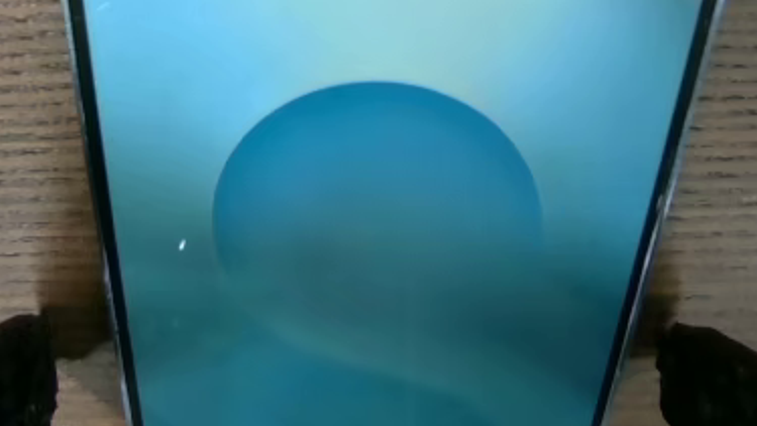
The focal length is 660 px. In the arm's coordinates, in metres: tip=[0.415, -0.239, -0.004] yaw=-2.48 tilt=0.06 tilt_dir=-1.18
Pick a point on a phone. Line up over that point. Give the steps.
Phone: pixel (392, 11)
Spot straight below the gripper: (365, 354)
Offset right in the image ≈ 0.002 m
Offset up in the image ≈ 0.050 m
Image right, in the arm's axes = (cos(yaw), sin(yaw)) = (cos(-2.48), sin(-2.48)) = (-0.789, -0.614)
Image up, in the arm's axes = (-sin(yaw), cos(yaw)) = (0.614, -0.789)
Move = offset right × image right + offset up × image up = 0.002 × (-0.789, -0.614) + 0.050 × (0.614, -0.789) = (0.029, -0.041) m
Goal = tip + move = (0.415, -0.239) + (0.029, -0.041) = (0.444, -0.280) m
Distance to move = √(0.029² + (-0.041)²) = 0.050 m
Lined up to begin with (within 0.02 m)? 0.050 ≥ 0.02, so no
